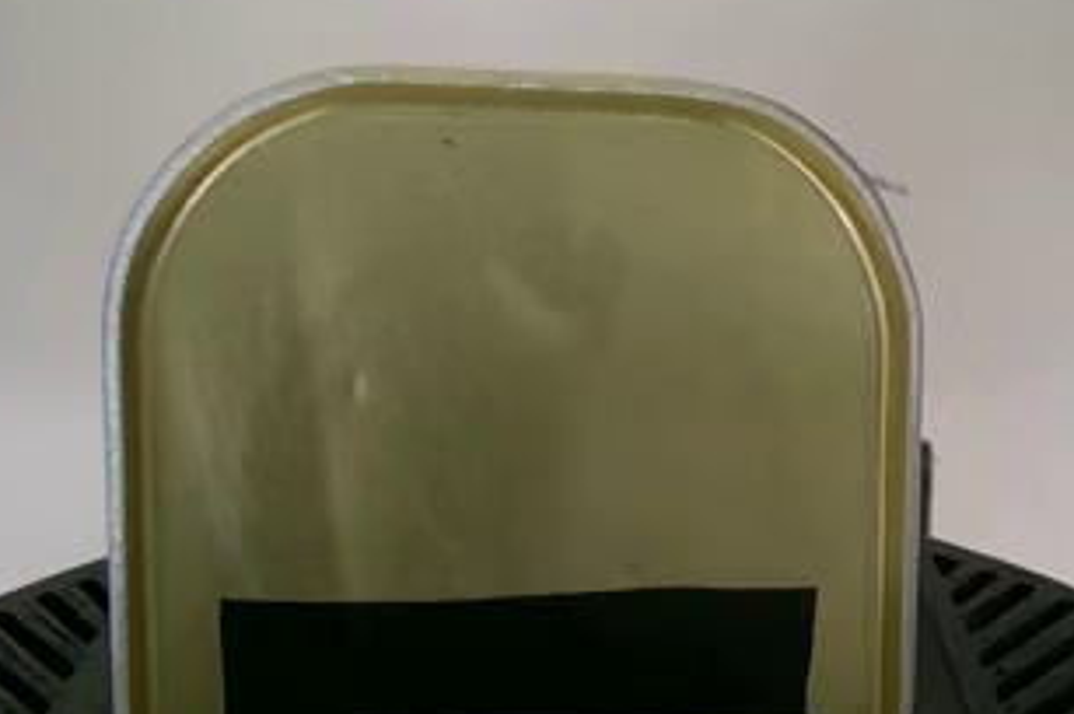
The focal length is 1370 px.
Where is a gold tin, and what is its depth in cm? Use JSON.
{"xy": [530, 414], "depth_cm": 9.9}
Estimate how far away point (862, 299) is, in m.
0.101
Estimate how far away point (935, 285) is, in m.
0.302
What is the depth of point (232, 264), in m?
0.096
